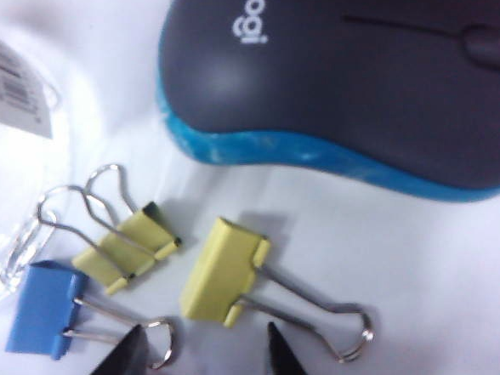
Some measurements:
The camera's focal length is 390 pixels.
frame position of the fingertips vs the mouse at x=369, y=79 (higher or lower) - lower
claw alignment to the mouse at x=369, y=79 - 3.3 cm right / 5.9 cm up
